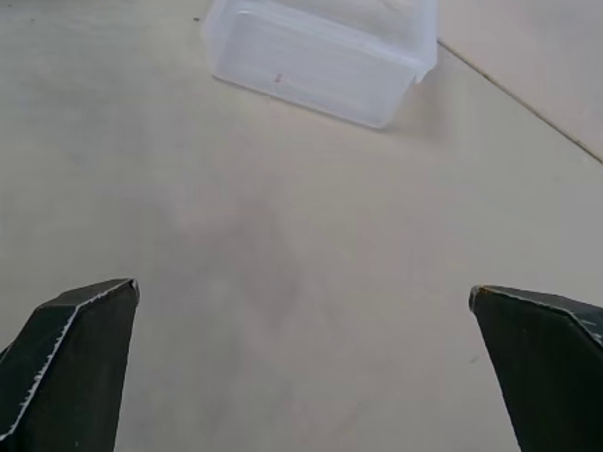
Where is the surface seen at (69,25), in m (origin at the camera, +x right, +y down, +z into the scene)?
(-0.111, -0.096, 0.253)

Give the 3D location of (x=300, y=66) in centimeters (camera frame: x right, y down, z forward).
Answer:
(-0.1, -7.3, 25.2)

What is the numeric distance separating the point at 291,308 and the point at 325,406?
0.117ft

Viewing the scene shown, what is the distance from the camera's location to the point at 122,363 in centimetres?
9.1

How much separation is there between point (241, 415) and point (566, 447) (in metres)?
0.097

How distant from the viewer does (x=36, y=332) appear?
6.7 centimetres

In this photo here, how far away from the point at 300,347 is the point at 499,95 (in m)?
0.215

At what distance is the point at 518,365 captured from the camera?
0.088m

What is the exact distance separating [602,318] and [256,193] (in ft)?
0.507

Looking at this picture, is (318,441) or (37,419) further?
(318,441)

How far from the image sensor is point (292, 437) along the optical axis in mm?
154

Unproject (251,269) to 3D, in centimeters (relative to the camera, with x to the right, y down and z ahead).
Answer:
(-1.8, 1.5, 19.1)

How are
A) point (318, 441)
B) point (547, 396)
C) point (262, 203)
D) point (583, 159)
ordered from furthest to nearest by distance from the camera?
point (583, 159)
point (262, 203)
point (318, 441)
point (547, 396)

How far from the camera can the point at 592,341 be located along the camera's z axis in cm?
7.1

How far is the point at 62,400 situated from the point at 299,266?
5.38 inches

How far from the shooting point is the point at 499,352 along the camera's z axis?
94 mm

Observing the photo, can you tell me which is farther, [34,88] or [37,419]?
[34,88]

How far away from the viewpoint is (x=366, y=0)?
0.324 metres

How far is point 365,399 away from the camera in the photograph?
16.7 cm

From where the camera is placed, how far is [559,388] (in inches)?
3.04

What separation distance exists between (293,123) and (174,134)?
5.7cm

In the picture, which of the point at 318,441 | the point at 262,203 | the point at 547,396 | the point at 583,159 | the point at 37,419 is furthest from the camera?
the point at 583,159

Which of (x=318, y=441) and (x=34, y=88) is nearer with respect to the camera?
(x=318, y=441)
